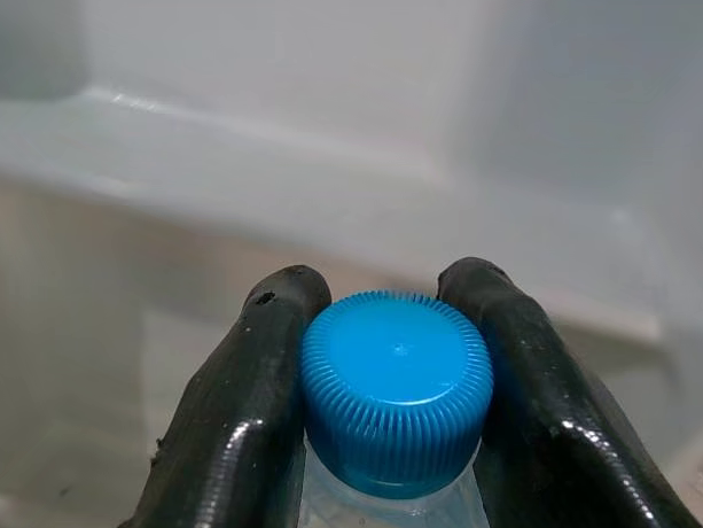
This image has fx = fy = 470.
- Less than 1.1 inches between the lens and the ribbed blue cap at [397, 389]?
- No.
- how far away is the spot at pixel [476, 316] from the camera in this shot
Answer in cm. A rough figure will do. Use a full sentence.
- Seen from the camera, the spot at pixel [476, 316] lies at a depth of 8 centimeters.
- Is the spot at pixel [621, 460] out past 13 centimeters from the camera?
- No.
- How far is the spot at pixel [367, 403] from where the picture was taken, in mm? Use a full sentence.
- In camera coordinates, the spot at pixel [367, 403] has a depth of 64 millimeters.
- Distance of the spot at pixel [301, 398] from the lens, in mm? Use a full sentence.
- From the viewpoint of this photo, the spot at pixel [301, 398] is 67 millimeters away.
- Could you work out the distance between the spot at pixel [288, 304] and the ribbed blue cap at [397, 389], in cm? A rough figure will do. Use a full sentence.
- The actual distance between the spot at pixel [288, 304] and the ribbed blue cap at [397, 389] is close to 2 centimeters.
